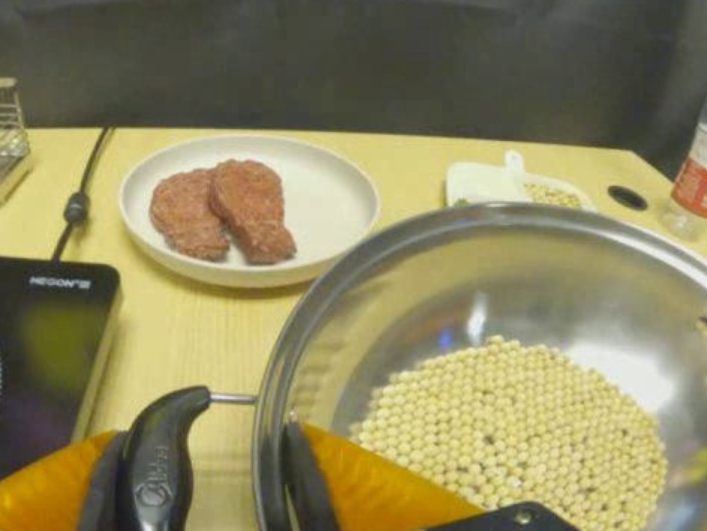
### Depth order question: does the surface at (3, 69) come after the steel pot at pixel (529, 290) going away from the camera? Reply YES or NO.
YES

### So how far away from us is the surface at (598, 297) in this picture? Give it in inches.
Roughly 10.8 in from the viewpoint.

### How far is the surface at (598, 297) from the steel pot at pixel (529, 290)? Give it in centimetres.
Straight line: 4.9 cm.

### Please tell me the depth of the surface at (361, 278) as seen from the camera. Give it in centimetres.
Roughly 21.7 cm from the viewpoint.

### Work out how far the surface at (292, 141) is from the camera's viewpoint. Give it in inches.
Depth: 18.5 in.

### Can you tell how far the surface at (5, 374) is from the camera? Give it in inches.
7.0 in or so.

